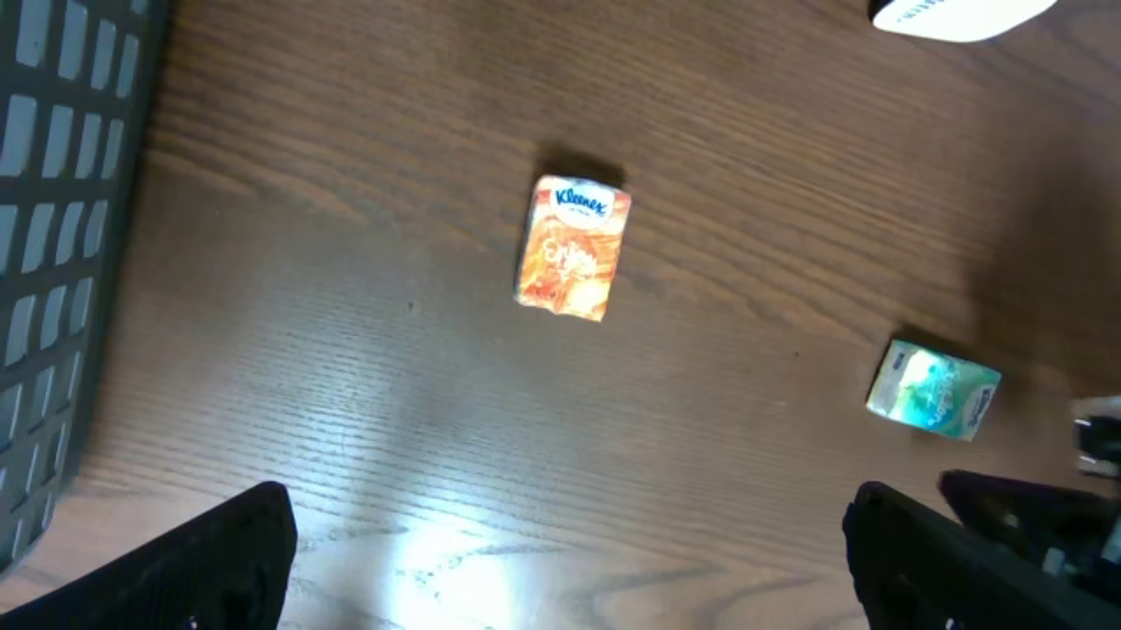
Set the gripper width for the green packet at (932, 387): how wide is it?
5.2 cm.

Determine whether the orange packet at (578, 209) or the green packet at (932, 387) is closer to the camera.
The orange packet.

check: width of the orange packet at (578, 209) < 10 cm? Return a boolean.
True

